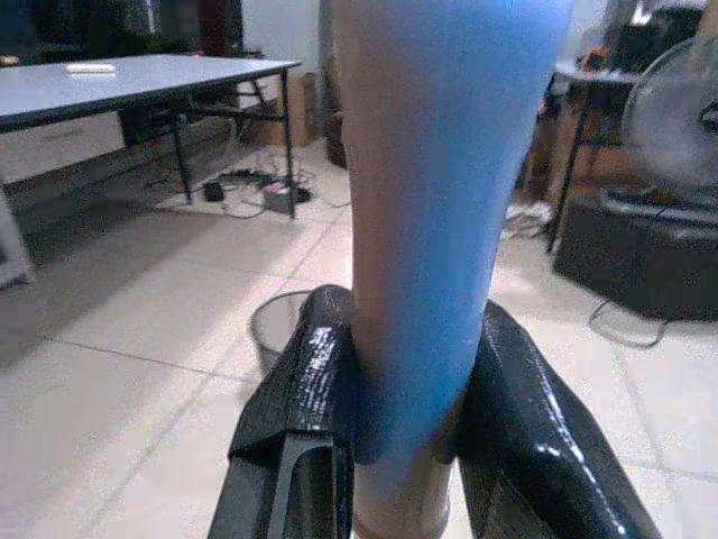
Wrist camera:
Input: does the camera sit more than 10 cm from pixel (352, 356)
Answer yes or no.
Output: No
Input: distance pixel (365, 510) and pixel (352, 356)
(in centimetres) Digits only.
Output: 4.1
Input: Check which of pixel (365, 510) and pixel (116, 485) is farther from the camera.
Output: pixel (116, 485)
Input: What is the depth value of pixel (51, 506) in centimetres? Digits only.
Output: 84.1
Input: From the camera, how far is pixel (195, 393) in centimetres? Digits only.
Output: 108.0
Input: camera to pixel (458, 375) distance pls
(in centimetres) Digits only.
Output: 6.9
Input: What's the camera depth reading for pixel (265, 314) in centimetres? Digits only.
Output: 98.7
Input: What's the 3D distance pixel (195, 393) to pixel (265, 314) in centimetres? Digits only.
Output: 28.4
